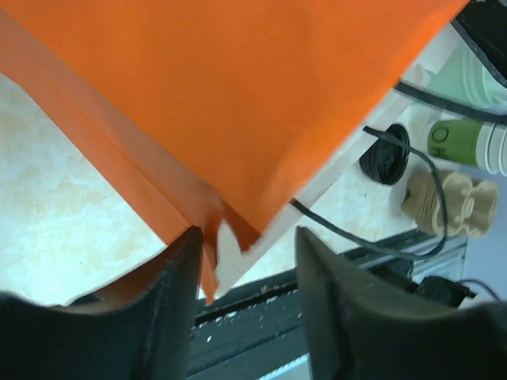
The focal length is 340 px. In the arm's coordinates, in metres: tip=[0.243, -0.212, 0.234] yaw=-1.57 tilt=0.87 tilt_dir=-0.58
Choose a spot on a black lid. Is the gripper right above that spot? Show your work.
Black lid: pixel (383, 161)
Going straight down, the gripper lands at: (122, 176)
Offset right in the picture ≈ 0.374 m
Offset up in the picture ≈ -0.001 m
Picture right, in the arm's axes = (cos(yaw), sin(yaw)) = (cos(-1.57), sin(-1.57)) = (0.001, -1.000)
Picture up, in the arm's axes = (-sin(yaw), cos(yaw)) = (1.000, 0.001)
Move = offset right × picture right + offset up × picture up = 0.374 × (0.001, -1.000) + (-0.001) × (1.000, 0.001) = (-0.001, -0.374) m
Goal = tip + move = (0.243, -0.212) + (-0.001, -0.374) = (0.242, -0.586) m
Distance to move = √((-0.001)² + (-0.374)²) = 0.374 m
Lined up (within 0.02 m)? 0.374 ≥ 0.02, so no
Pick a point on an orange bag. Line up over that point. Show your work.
Orange bag: pixel (206, 94)
Going straight down, the gripper lands at: (122, 176)
Offset right in the picture ≈ -0.022 m (measured parallel to the ground, though from here the point appears right of the landing spot)
Offset up in the picture ≈ 0.057 m
Picture right, in the arm's axes = (cos(yaw), sin(yaw)) = (cos(-1.57), sin(-1.57)) = (0.001, -1.000)
Picture up, in the arm's axes = (-sin(yaw), cos(yaw)) = (1.000, 0.001)
Move = offset right × picture right + offset up × picture up = -0.022 × (0.001, -1.000) + 0.057 × (1.000, 0.001) = (0.057, 0.022) m
Goal = tip + move = (0.243, -0.212) + (0.057, 0.022) = (0.300, -0.190) m
Distance to move = √(0.057² + 0.022²) = 0.061 m
Already lined up (within 0.02 m)? 0.061 ≥ 0.02, so no
